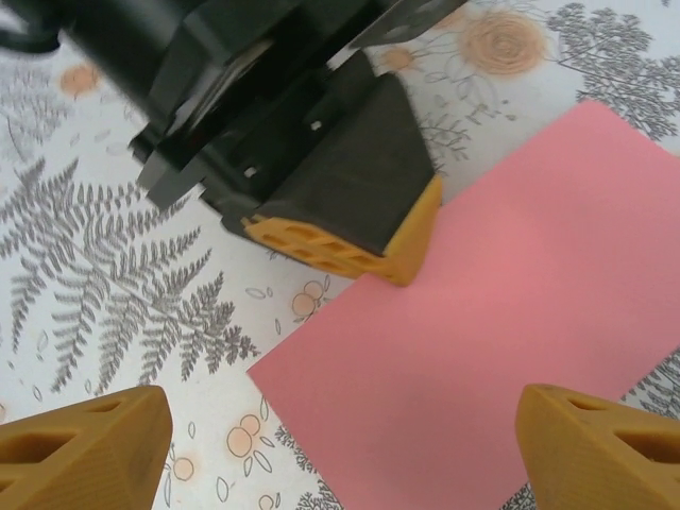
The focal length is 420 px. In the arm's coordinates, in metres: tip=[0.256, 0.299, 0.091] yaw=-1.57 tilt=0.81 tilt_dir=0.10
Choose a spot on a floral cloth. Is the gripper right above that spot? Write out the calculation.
Floral cloth: pixel (125, 294)
Going straight down, the gripper lands at: (360, 405)
Offset right in the picture ≈ -0.107 m
Offset up in the picture ≈ 0.048 m
Picture right, in the arm's axes = (cos(yaw), sin(yaw)) = (cos(-1.57), sin(-1.57)) = (0.001, -1.000)
Picture up, in the arm's axes = (-sin(yaw), cos(yaw)) = (1.000, 0.001)
Move = offset right × picture right + offset up × picture up = -0.107 × (0.001, -1.000) + 0.048 × (1.000, 0.001) = (0.048, 0.107) m
Target = tip + move = (0.256, 0.299) + (0.048, 0.107) = (0.304, 0.406) m
Length of the move = √(0.048² + 0.107²) = 0.117 m
Lined up (within 0.02 m)? 0.117 ≥ 0.02, so no
